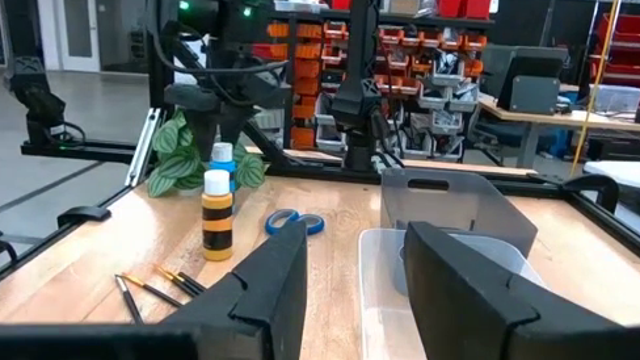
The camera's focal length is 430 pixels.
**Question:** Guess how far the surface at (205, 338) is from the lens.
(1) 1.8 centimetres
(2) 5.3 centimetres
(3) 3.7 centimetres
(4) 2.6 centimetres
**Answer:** (3) 3.7 centimetres

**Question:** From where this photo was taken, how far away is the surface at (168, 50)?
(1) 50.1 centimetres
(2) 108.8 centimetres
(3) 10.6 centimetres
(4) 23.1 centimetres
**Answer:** (1) 50.1 centimetres

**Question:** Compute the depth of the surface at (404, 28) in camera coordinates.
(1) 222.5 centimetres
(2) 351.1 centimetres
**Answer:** (1) 222.5 centimetres

